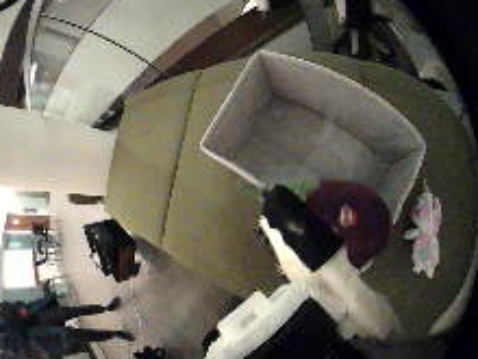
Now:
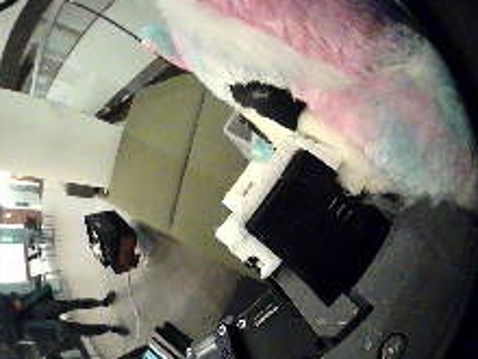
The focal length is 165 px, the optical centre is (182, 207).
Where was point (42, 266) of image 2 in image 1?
[51, 270]
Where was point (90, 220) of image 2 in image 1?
[89, 231]
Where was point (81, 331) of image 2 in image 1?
[86, 337]
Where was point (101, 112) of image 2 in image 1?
[103, 115]
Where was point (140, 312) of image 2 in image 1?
[143, 318]
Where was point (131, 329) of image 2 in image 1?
[135, 336]
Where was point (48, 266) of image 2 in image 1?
[57, 270]
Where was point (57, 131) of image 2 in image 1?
[52, 145]
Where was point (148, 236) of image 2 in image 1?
[148, 245]
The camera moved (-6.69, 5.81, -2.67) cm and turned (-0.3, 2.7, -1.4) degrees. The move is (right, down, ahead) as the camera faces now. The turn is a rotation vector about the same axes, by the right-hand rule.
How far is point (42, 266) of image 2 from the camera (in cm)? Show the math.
In image 1: (51, 270)
Lens distortion: too large to triangulate
Estimated depth ~ 404.9 cm
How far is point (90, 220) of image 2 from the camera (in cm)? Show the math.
In image 1: (89, 231)
Lens distortion: too large to triangulate
Estimated depth ~ 108.9 cm
